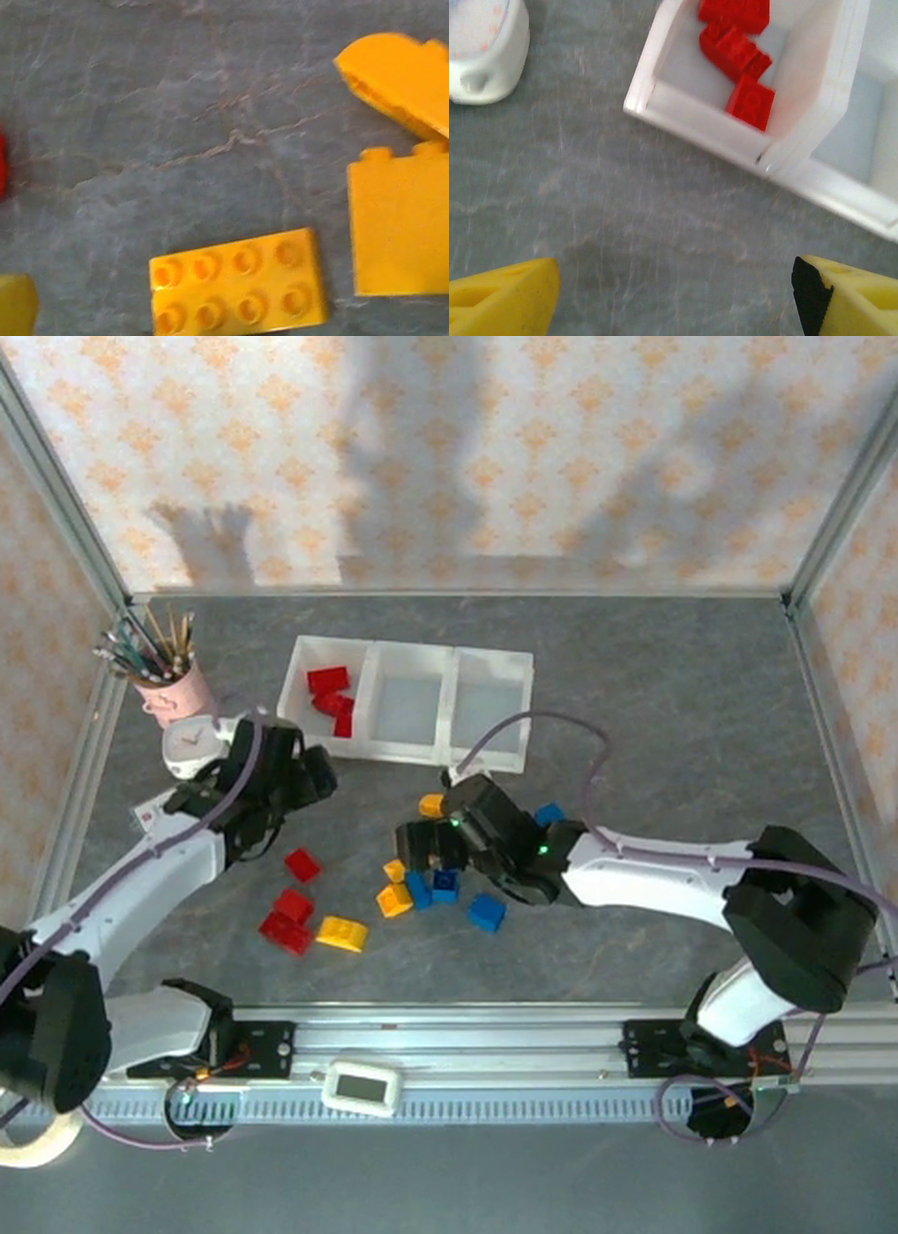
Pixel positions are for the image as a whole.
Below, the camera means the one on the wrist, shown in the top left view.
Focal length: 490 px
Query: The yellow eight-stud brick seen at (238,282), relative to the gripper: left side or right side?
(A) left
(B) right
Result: A
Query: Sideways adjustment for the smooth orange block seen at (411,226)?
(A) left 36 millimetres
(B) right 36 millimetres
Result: B
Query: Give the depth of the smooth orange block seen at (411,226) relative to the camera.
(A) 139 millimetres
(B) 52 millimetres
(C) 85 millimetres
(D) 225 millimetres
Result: A
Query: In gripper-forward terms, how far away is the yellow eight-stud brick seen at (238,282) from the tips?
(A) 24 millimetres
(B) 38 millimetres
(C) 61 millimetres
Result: C
